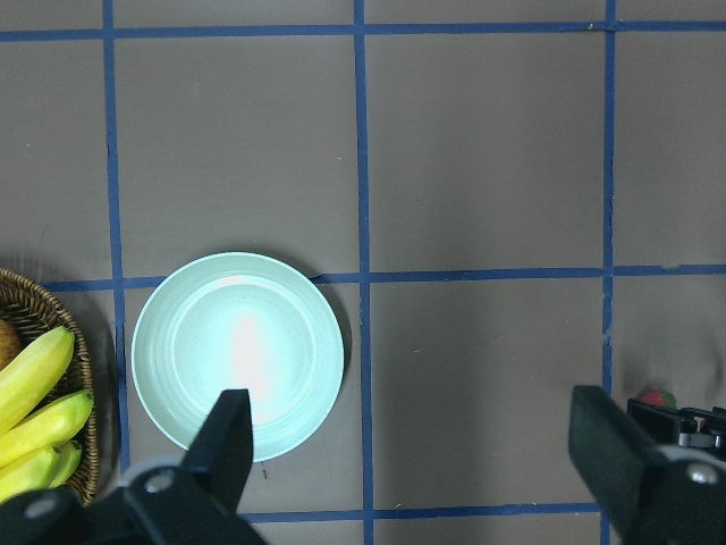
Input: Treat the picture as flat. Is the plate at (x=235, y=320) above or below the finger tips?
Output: Above
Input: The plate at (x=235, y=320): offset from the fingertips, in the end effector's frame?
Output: 15.1 cm to the left; 8.2 cm down; 33.9 cm forward
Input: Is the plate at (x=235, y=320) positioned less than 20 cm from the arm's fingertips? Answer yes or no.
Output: No
